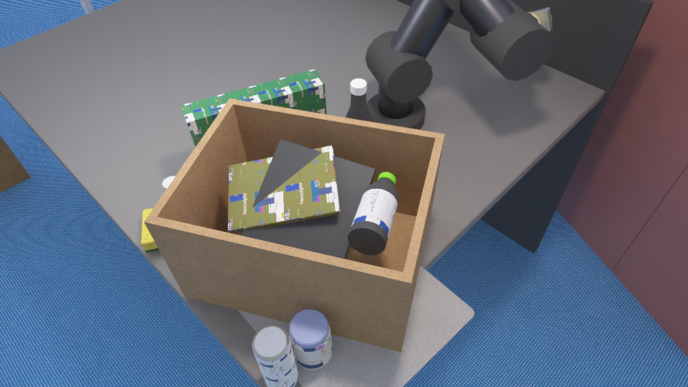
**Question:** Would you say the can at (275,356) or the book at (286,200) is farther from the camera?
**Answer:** That's the book.

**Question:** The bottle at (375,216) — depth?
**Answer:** Around 28.5 inches.

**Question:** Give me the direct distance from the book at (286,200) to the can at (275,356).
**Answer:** roughly 9.8 inches

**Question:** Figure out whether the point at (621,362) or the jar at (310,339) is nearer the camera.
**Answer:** The jar at (310,339) is closer.

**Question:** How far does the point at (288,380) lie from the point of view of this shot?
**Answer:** 29.2 inches, roughly.

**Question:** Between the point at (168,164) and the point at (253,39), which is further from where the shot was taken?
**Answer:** My answer is the point at (253,39).

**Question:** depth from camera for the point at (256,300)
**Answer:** 32.1 inches.

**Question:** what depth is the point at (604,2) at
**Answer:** About 44.5 inches from the camera.

